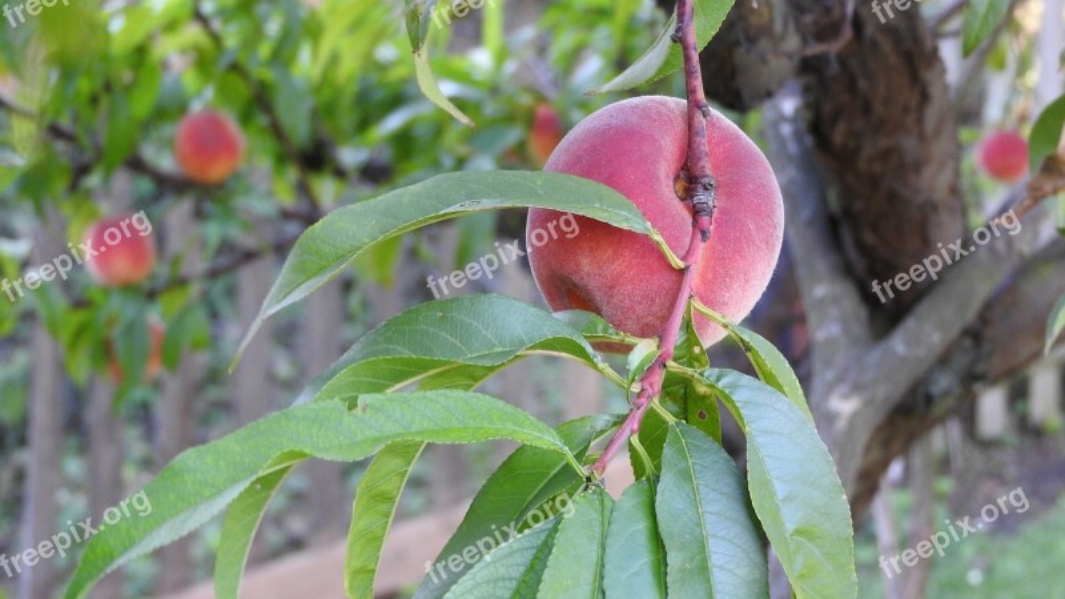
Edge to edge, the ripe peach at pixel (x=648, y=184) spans 0.07 meters.
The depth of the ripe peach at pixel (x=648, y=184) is 0.42 meters.
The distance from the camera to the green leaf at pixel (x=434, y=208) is 0.40 meters.
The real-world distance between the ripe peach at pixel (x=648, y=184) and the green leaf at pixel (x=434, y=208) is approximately 0.06 meters.
